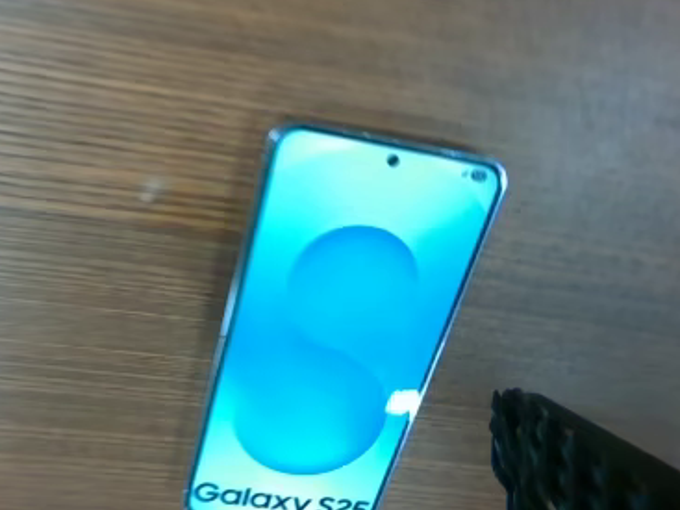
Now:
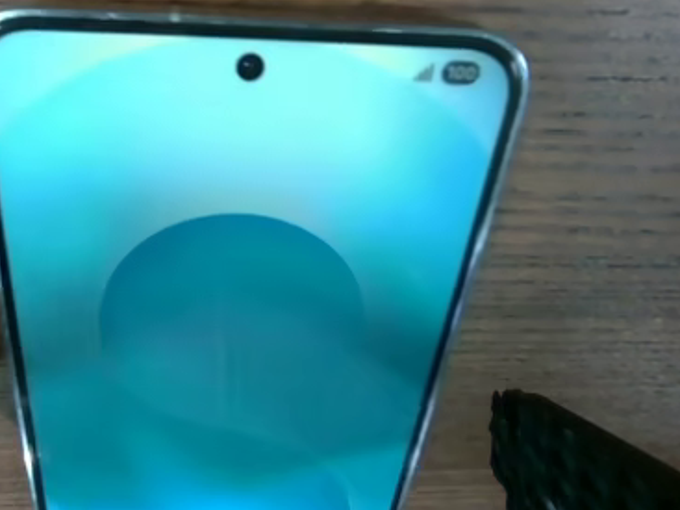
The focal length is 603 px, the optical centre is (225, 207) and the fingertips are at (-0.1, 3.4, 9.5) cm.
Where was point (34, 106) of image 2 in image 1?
[294, 165]
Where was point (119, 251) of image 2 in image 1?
[310, 239]
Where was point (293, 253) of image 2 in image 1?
[390, 253]
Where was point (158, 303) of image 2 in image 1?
[319, 272]
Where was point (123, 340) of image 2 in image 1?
[297, 285]
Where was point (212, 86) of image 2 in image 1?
[375, 167]
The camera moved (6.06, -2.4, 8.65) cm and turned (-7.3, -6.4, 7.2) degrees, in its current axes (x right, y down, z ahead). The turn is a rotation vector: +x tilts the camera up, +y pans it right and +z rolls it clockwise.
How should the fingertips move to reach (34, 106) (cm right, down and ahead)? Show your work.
Same point in image 1: (294, 165)
Lens distortion: small
Corrected for the turn = (294, 165) rotated by (7.3, 6.4, -7.2) degrees = (354, 72)
Shift in x = 354 − 34 = 320 px
Pixels from centre = 354 − 225 = 129 px
Depth = (focal length × move right − pixels from centre × move ahead) / shift = (603 × 6.06 − 129 × 8.65) / 320 = (3654.18 − 1115.85) / 320 = 2538.33 / 320 = 7.9 cm
Right of the camera = (x − centre x) × depth / focal length = (34 − 225) × 7.9 / 603 = -2.5 cm
Down from the camera = (y − centre y) × depth / focal length = (106 − 207) × 7.9 / 603 = -1.3 cm
Offset = (right, down, depth) − fingertips = (-2.5, -1.3, 7.9) − (-0.1, 3.4, 9.5) = (-2.4, -4.7, -1.6) cm
Would the fingertips close on that exact spot? no
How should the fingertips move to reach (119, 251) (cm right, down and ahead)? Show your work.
Same point in image 1: (310, 239)
Lens distortion: small
Corrected for the turn = (310, 239) rotated by (7.3, 6.4, -7.2) degrees = (379, 147)
Shift in x = 379 − 119 = 260 px
Pixels from centre = 379 − 225 = 154 px
Depth = (focal length × move right − pixels from centre × move ahead) / shift = (603 × 6.06 − 154 × 8.65) / 260 = (3654.18 − 1332.1) / 260 = 2322.08 / 260 = 8.9 cm
Right of the camera = (x − centre x) × depth / focal length = (119 − 225) × 8.9 / 603 = -1.6 cm
Down from the camera = (y − centre y) × depth / focal length = (251 − 207) × 8.9 / 603 = 0.6 cm
Offset = (right, down, depth) − fingertips = (-1.6, 0.6, 8.9) − (-0.1, 3.4, 9.5) = (-1.5, -2.8, -0.6) cm
Would the fingertips close on that exact spot? no
